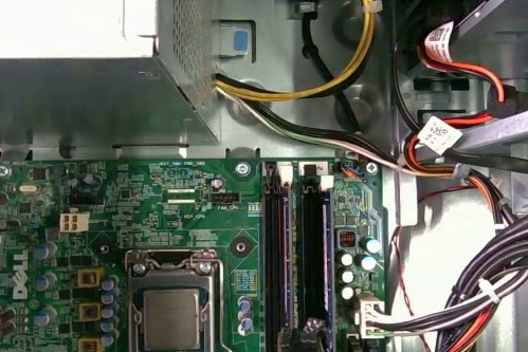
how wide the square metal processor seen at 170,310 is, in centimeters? Close to 3.0 centimeters.
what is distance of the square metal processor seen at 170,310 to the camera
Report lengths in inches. Its depth is about 8.8 inches.
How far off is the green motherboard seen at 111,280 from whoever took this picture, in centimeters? The green motherboard seen at 111,280 sits about 22.3 centimeters away.
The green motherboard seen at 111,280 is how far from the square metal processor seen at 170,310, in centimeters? Somewhere around 3.5 centimeters.
